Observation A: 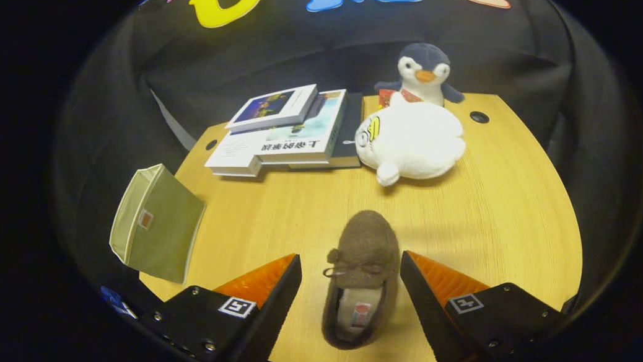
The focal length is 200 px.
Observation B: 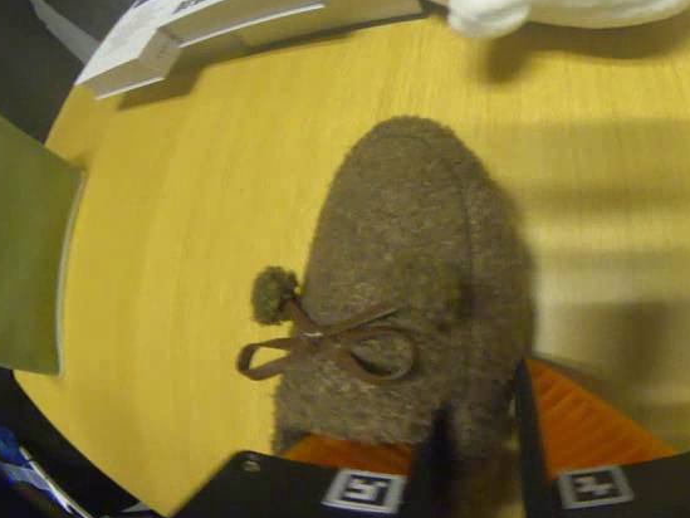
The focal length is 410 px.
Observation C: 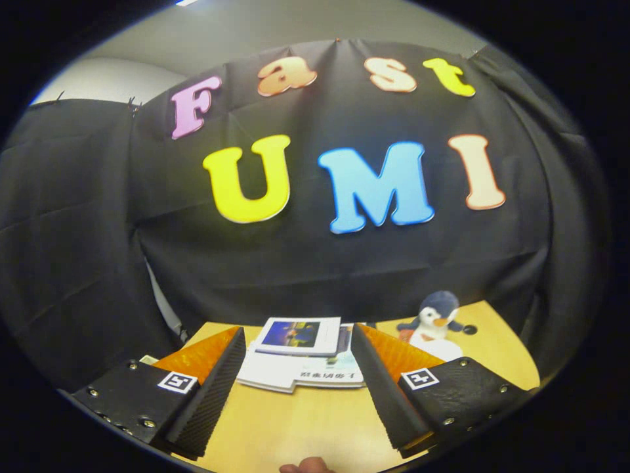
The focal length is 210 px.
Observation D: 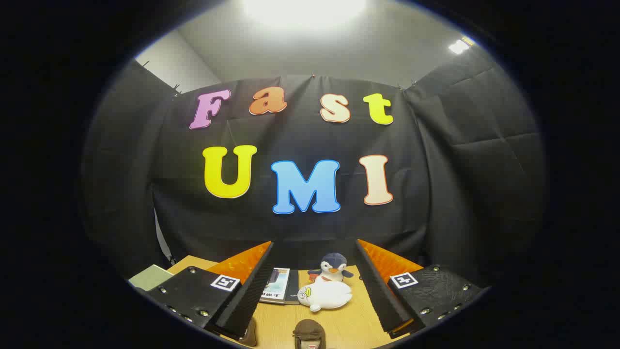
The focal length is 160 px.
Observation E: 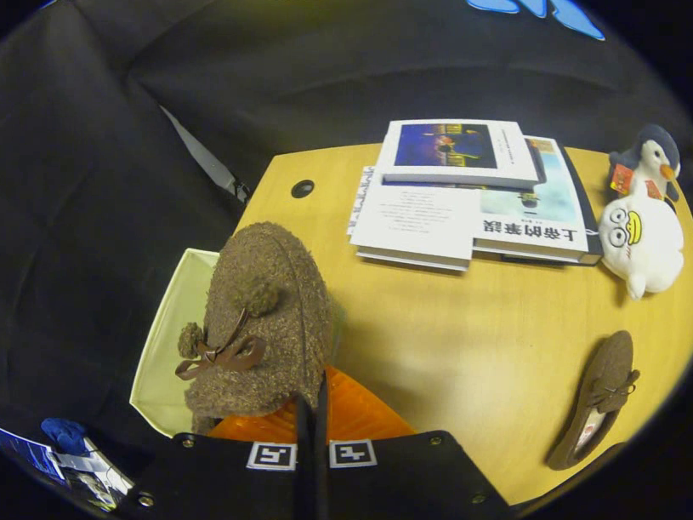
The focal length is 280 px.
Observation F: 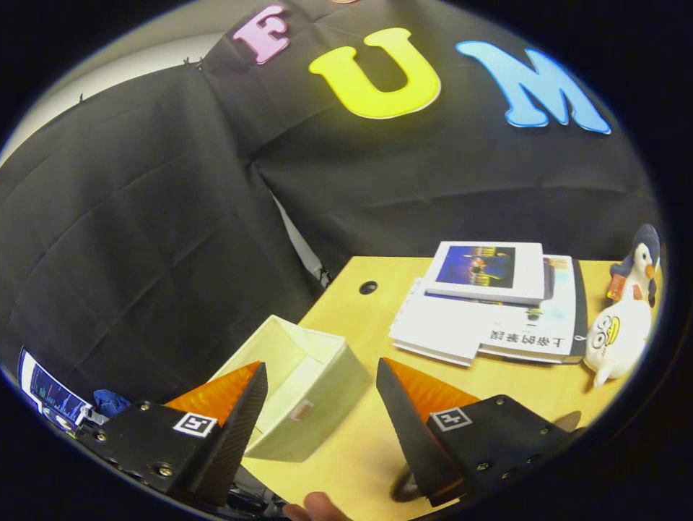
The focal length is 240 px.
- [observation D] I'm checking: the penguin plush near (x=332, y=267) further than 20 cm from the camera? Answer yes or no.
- Yes.
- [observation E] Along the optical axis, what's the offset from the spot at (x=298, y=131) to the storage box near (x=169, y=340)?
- Roughly -35.1 cm.
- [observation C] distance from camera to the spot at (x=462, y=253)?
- Roughly 63.3 cm.
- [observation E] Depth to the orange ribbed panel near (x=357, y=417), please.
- Roughly 9.0 cm.
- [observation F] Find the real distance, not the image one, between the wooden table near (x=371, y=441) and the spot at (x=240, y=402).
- Roughly 36.0 cm.
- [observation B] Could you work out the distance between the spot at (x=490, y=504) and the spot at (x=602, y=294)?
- Roughly 11.8 cm.
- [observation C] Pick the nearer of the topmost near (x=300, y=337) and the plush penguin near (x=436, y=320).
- The plush penguin.
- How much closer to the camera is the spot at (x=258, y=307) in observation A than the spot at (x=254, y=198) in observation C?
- 64.7 cm.
